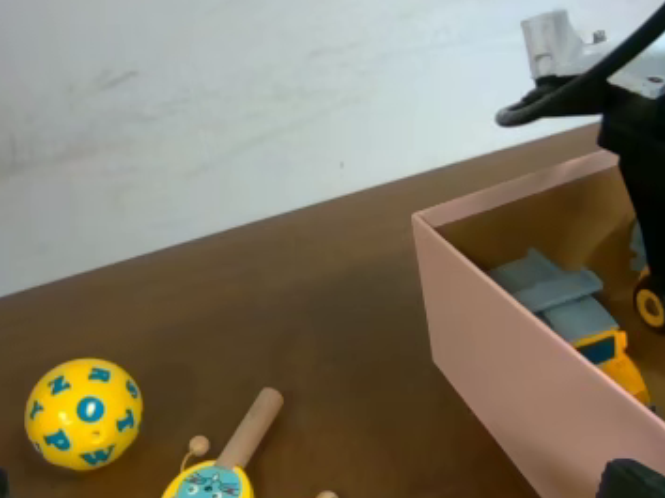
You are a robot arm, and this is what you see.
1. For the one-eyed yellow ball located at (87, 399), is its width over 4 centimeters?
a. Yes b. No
a. Yes
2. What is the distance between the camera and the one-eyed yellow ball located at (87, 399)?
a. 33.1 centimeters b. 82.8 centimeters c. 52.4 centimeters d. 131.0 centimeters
a. 33.1 centimeters
